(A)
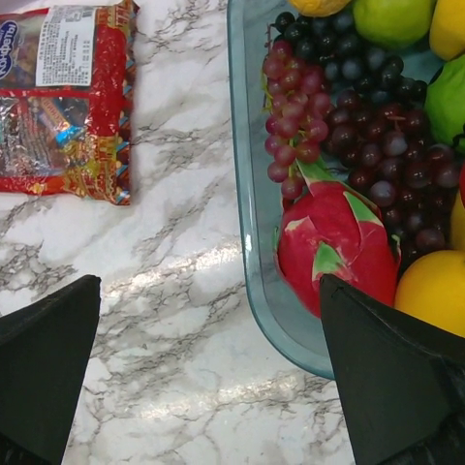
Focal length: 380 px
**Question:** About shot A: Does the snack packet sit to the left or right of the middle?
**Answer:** left

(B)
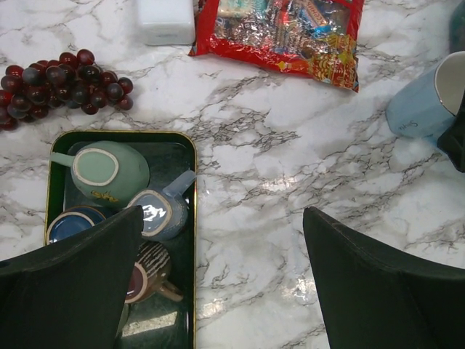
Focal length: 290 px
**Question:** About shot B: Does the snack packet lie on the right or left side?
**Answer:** right

